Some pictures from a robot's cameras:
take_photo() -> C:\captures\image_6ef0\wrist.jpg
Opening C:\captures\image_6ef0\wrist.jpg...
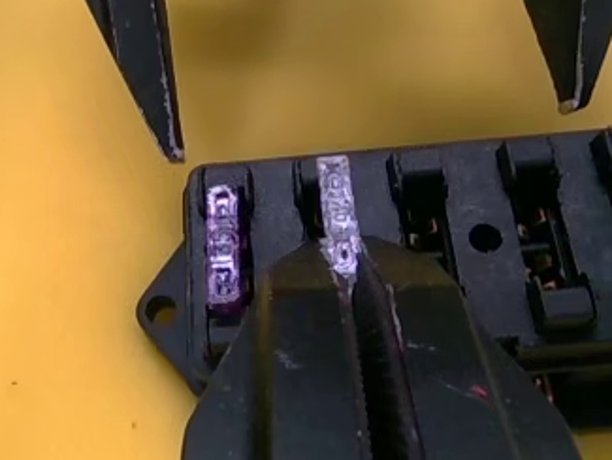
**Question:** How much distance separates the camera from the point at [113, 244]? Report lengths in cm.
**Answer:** 13.9

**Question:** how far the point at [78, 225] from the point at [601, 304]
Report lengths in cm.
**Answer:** 9.3

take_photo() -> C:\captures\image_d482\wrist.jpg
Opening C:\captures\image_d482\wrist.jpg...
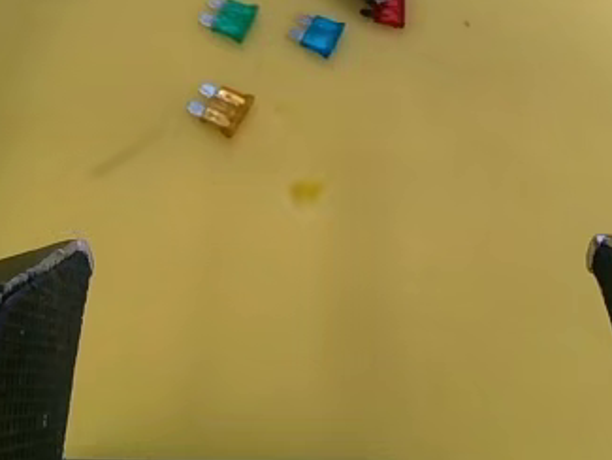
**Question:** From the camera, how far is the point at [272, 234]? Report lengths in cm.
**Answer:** 24.2

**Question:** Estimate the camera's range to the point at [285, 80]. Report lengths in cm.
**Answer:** 27.5

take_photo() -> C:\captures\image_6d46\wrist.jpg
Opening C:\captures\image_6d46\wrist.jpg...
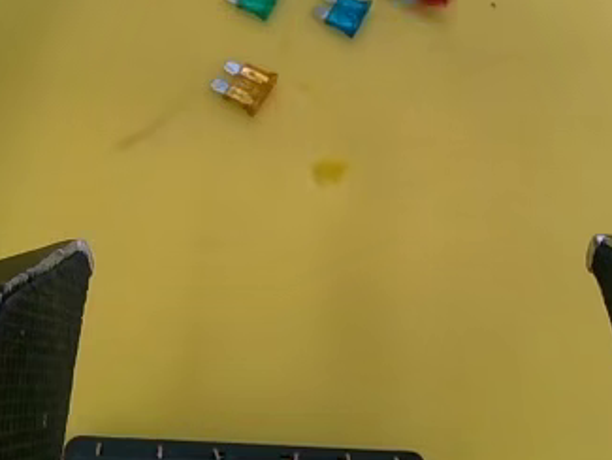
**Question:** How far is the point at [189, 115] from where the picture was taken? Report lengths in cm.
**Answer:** 24.4

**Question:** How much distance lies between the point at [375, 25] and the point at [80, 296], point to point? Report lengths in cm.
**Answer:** 21.4

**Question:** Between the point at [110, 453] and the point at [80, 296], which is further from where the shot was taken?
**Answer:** point at [110, 453]

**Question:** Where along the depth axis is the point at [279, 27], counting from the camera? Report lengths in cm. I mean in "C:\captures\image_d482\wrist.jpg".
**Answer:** 28.6

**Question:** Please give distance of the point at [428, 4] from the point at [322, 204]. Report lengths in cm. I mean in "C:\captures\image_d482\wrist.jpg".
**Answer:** 11.9

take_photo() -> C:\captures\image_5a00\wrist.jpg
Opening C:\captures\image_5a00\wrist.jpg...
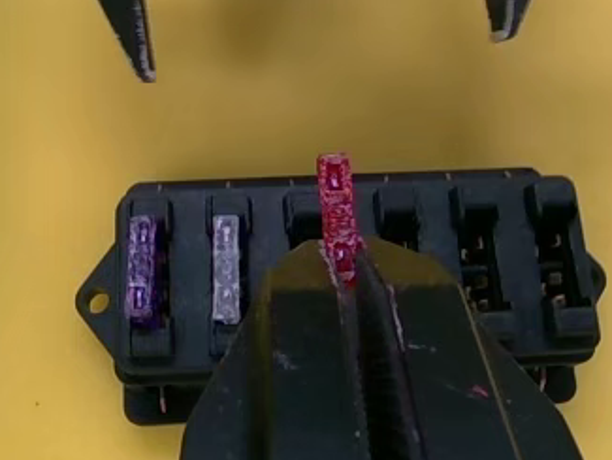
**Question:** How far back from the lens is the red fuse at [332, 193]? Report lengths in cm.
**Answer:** 10.8

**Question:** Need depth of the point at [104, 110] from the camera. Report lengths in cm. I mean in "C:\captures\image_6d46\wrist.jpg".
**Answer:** 23.7

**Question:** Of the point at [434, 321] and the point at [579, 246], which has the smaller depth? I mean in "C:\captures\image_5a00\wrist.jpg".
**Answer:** point at [434, 321]

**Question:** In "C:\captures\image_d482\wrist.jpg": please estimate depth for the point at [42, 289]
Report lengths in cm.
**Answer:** 8.3

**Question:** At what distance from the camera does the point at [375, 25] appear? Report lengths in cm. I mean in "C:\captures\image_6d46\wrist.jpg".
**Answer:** 28.6

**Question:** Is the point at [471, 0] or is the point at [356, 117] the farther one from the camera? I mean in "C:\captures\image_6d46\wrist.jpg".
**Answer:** point at [471, 0]

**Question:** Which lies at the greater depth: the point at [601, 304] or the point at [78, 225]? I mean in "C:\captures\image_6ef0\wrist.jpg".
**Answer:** point at [78, 225]

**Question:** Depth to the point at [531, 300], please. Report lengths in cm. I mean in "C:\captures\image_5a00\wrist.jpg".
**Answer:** 13.9

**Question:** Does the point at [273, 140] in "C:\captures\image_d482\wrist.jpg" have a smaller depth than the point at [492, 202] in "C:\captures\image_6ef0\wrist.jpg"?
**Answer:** nope

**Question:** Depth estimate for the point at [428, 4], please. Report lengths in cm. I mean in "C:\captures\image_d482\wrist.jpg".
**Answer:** 31.6

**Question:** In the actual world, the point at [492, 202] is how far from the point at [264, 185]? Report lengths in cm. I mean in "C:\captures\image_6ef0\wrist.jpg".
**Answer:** 3.6

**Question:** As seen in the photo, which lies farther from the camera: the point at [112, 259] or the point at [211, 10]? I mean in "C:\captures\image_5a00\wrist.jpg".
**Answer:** point at [211, 10]

